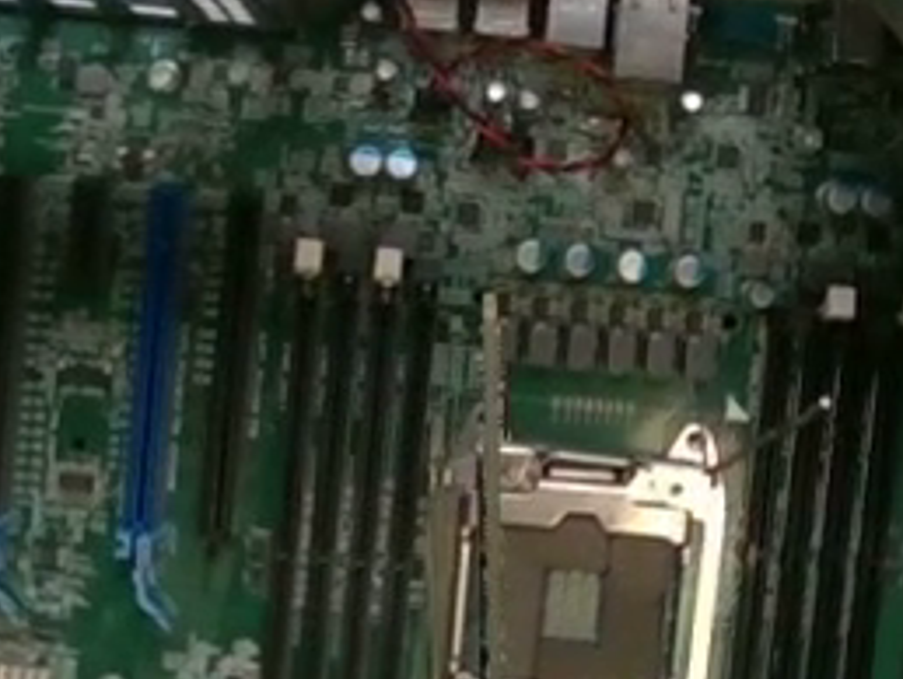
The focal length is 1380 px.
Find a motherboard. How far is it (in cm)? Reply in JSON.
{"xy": [271, 428], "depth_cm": 36.9}
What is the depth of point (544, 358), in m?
0.363
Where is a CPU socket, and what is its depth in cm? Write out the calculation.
Location: (603, 565)
Opposite edges: (442, 614), (715, 614)
Apparent size = 715 − 442 = 273 px
Physical size ≈ 7.3 cm
Distance from the camera = focal length × physical size ÷ apparent size = 1380 × 7.3 ÷ 273 = 36.9 cm
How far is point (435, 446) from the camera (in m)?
0.368
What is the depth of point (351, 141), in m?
0.366
